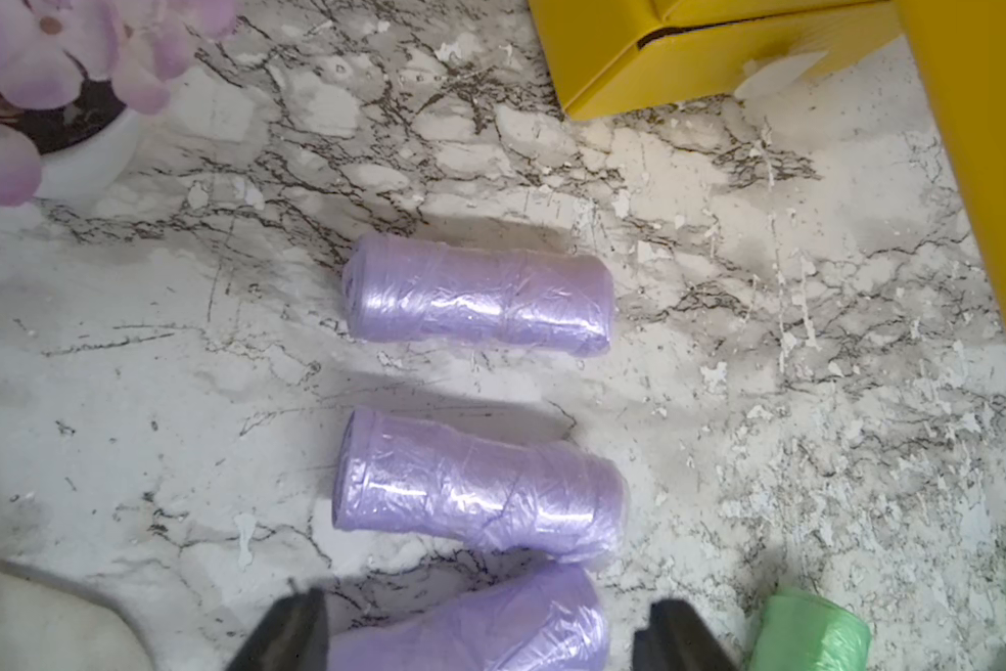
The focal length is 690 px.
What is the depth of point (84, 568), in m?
0.212
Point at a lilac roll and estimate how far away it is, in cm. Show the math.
Position in the image: (420, 476)
Edges: (339, 466), (625, 515)
Size in the image = sqrt((625 - 339)**2 + (515 - 466)**2) = 290 px
Physical size ~ 10.0 cm
Distance from the camera = focal length * physical size / size in the image = 690 * 10.0 / 290 = 23.8 cm
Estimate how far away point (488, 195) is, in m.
0.289
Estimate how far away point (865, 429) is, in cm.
32.9
